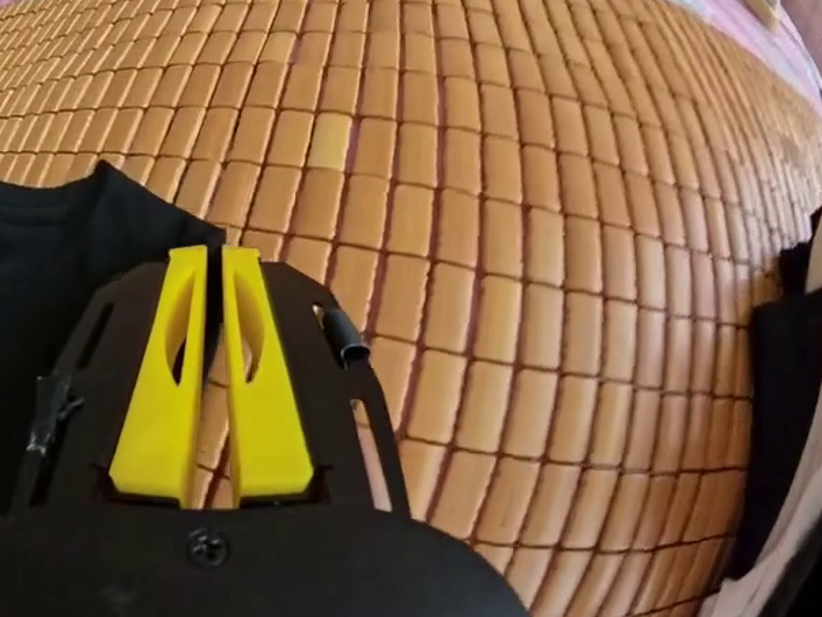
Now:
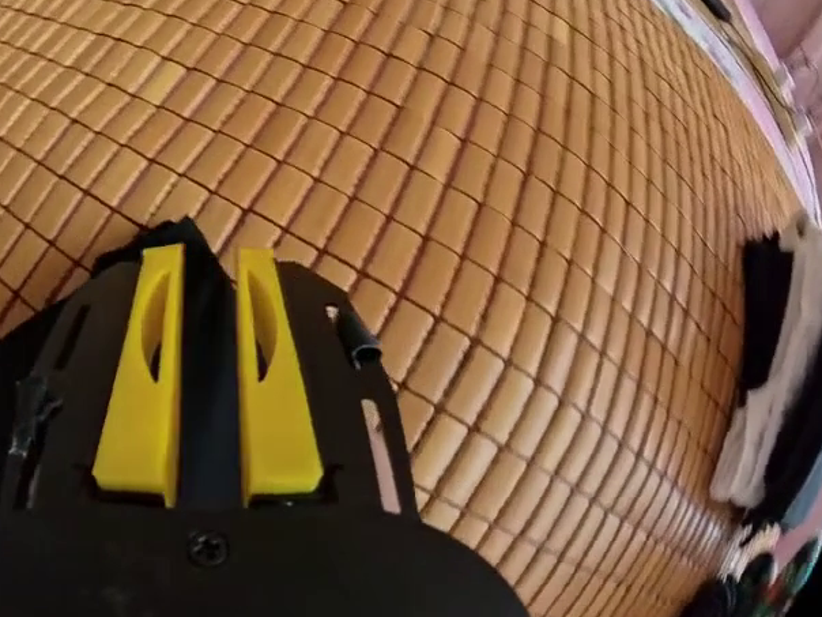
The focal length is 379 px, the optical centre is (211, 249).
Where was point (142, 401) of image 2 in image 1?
moved
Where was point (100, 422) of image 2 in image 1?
on the gripper
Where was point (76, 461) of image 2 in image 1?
on the gripper
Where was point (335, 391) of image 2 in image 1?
on the gripper
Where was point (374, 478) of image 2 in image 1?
on the gripper
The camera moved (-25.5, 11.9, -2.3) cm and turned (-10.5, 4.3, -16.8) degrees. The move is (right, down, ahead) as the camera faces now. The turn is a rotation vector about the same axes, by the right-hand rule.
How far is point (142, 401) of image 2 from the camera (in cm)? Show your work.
Match in image 1: it moved, so can't triangulate
Estimated depth ≈ 7.0 cm
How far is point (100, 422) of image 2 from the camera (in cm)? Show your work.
Match in image 1: it moves with the camera, so can't triangulate
Estimated depth ≈ 6.6 cm
